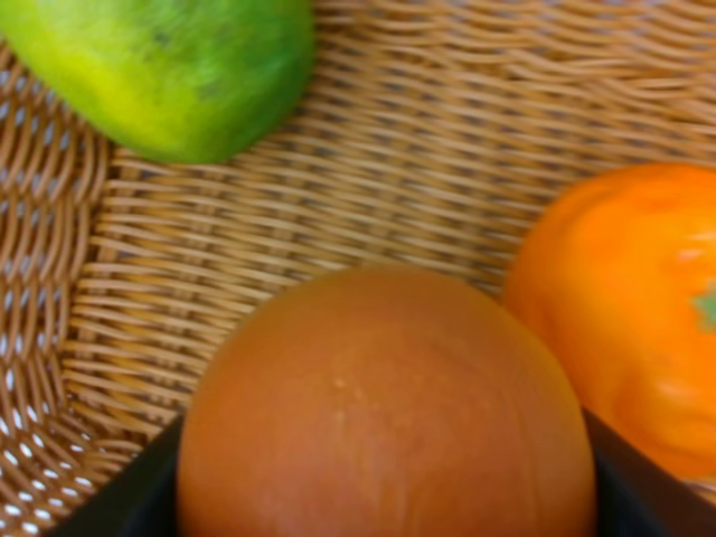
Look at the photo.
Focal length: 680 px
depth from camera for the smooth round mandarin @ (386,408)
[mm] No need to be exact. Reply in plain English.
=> The depth of the smooth round mandarin @ (386,408) is 77 mm.
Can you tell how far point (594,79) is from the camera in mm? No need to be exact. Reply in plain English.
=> The camera's distance to point (594,79) comes out to 190 mm.
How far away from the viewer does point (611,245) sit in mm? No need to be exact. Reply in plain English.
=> The estimated depth of point (611,245) from the camera is 140 mm.
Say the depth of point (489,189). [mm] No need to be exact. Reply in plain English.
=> In camera coordinates, point (489,189) has a depth of 191 mm.
